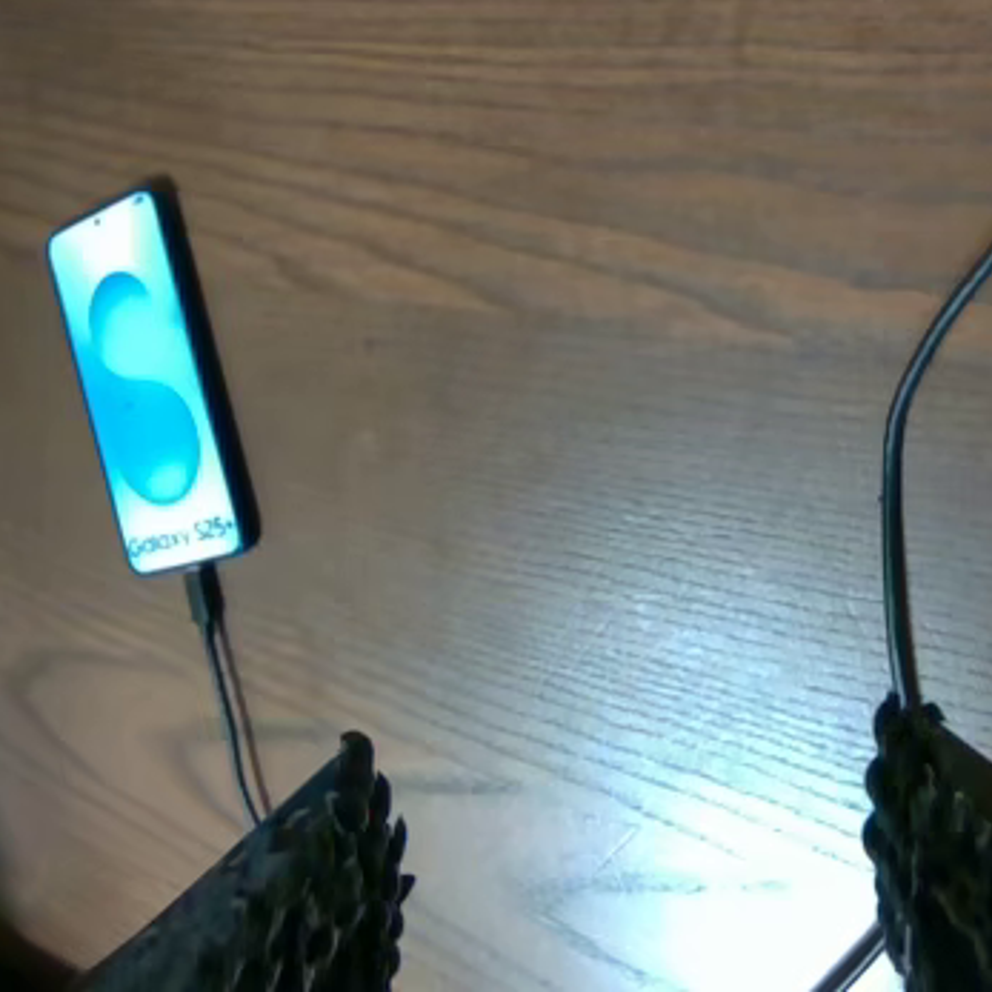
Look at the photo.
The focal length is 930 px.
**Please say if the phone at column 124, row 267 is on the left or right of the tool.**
left

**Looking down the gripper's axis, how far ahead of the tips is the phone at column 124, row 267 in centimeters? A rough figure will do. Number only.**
32

